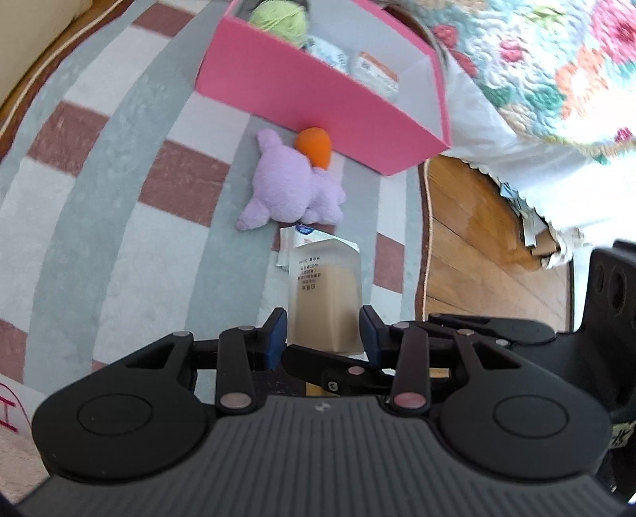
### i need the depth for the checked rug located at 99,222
Maybe 7.3in.

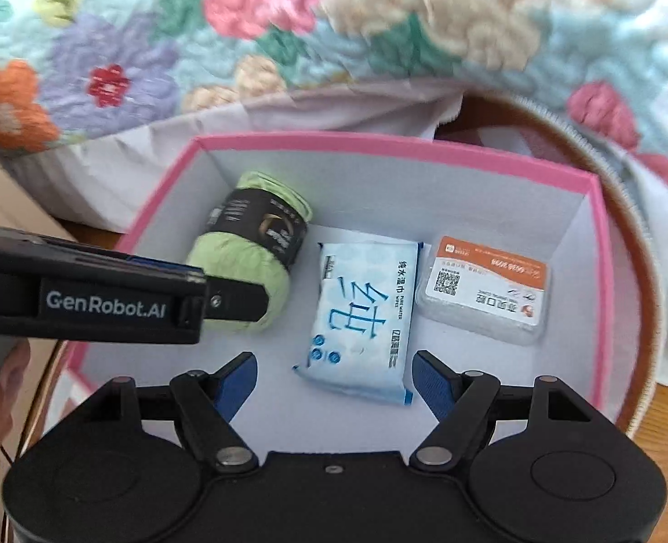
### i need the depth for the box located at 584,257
Maybe 5.5in.

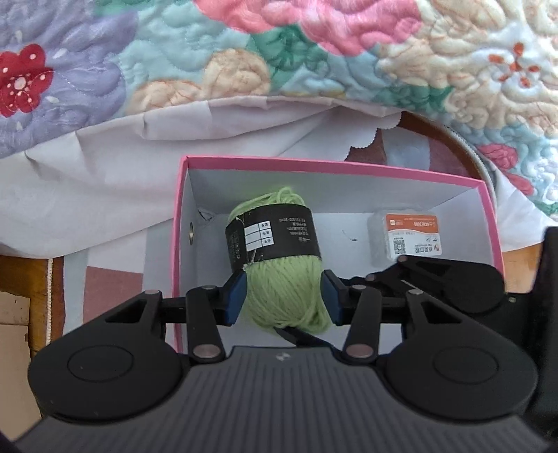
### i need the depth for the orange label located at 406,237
Maybe 9.5in.

